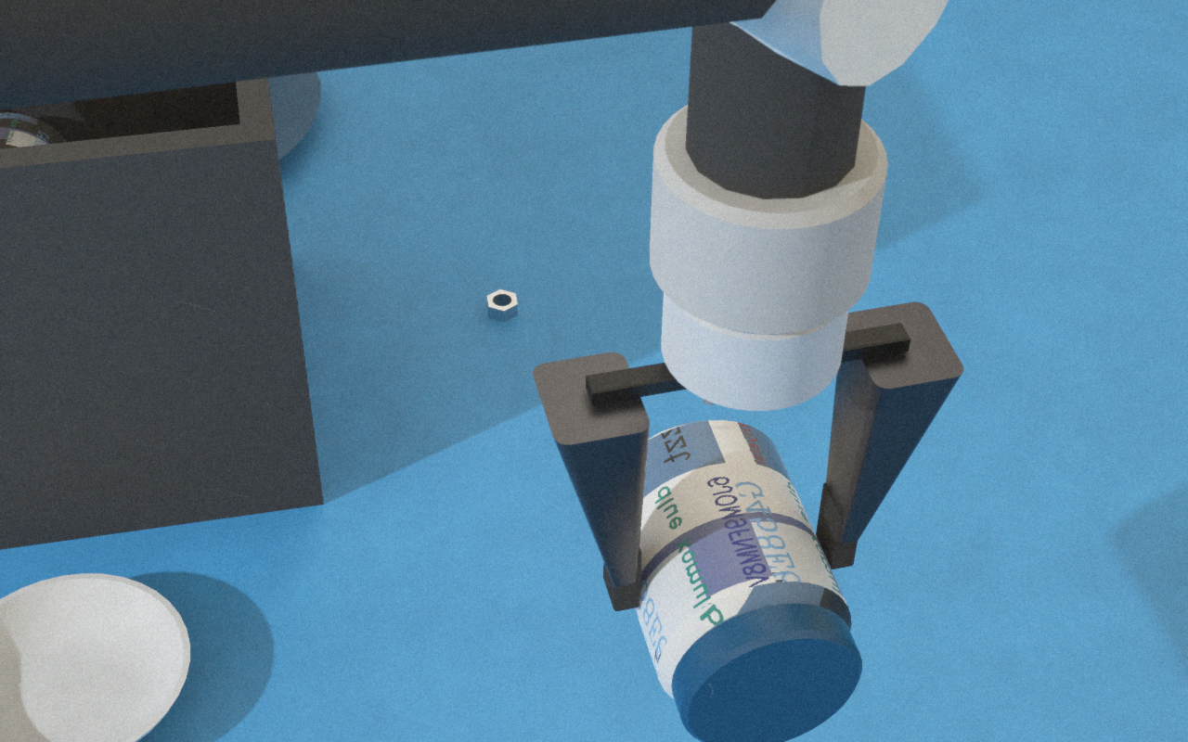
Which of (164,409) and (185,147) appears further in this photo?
(164,409)

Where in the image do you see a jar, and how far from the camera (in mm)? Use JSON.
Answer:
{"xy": [739, 590], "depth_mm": 561}

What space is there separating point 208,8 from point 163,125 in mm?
653

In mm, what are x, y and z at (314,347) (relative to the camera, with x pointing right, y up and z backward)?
(-153, 13, -939)

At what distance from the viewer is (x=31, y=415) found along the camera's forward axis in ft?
2.547

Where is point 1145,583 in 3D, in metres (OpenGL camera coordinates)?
(0.264, -0.102, -0.825)

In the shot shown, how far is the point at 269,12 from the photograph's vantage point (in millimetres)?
288

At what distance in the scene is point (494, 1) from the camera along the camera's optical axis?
32.8 cm

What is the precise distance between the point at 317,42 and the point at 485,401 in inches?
24.15

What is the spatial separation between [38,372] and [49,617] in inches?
4.52

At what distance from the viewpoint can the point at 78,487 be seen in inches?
31.97

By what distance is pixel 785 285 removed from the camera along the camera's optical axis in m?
0.469

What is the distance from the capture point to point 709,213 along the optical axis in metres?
0.459

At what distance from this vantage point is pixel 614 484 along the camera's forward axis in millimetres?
534

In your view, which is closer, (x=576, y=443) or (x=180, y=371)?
(x=576, y=443)

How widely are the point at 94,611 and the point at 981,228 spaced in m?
0.553

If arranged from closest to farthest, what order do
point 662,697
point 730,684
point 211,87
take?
1. point 730,684
2. point 662,697
3. point 211,87

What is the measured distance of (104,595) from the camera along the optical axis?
789 mm
